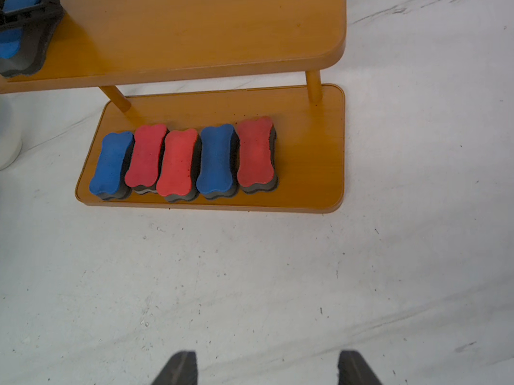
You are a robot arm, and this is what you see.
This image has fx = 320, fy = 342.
Determine if the end effector, advanced 20 in along its pointing direction, would still be short of the end red eraser at pixel <141, 176>. Answer yes or no.
no
Quick one: is the blue eraser at pixel <106, 186> leftward of the tool tip? Answer yes or no.
yes
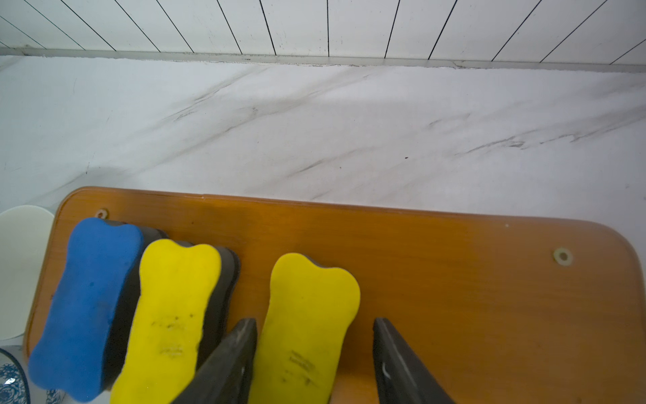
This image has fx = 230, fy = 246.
Quick one: is the blue eraser at pixel <77, 357> leftward of the tool tip? Answer yes or no.
yes
